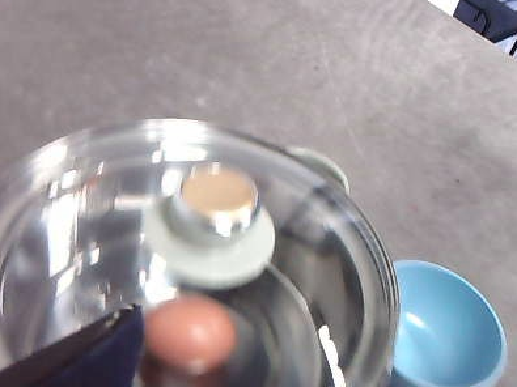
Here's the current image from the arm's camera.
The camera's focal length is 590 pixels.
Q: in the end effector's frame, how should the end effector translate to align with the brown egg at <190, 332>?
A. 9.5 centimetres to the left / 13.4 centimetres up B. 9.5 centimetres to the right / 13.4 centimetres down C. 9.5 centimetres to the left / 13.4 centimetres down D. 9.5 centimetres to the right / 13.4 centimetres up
C
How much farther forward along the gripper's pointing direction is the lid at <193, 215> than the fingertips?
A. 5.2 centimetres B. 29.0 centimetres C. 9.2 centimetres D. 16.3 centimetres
D
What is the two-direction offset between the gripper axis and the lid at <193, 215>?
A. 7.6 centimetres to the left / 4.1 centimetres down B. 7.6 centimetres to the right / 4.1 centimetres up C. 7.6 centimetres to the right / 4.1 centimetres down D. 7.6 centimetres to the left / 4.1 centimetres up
A
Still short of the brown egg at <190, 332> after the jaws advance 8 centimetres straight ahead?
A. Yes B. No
A
